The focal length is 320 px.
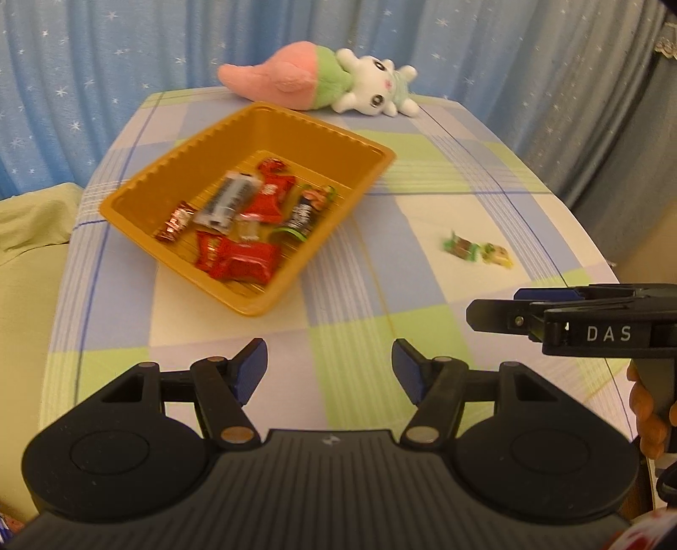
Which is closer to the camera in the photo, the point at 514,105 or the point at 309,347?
the point at 309,347

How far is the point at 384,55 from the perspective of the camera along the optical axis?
0.694m

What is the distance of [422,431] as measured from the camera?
0.199ft

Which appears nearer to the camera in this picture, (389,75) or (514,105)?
(389,75)

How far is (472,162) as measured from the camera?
0.511 m

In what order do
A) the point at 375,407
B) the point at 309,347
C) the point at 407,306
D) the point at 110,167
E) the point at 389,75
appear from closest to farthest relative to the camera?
the point at 375,407 < the point at 309,347 < the point at 407,306 < the point at 110,167 < the point at 389,75

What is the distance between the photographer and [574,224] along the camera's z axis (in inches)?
18.02

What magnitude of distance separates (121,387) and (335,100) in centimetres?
55.8

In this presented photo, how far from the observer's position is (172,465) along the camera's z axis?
4.6 cm

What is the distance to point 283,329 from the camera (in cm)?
27.1

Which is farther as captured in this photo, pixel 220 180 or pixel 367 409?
pixel 220 180

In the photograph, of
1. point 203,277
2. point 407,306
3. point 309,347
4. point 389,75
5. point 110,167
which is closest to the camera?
point 203,277

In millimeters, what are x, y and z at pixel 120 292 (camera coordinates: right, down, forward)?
(-209, 24, 264)

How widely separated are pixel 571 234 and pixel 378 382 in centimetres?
45.4

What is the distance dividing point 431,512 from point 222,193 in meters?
0.345

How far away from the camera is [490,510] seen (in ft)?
0.119

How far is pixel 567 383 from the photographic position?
26.3 centimetres

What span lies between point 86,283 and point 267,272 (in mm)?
204

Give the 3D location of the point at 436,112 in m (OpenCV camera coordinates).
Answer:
(0.246, -0.362, 0.640)

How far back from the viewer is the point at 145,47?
0.499 meters

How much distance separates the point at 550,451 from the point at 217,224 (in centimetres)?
32.2

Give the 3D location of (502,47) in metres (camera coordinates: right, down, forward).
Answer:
(0.529, -0.682, 0.687)

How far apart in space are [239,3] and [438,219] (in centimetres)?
63.6
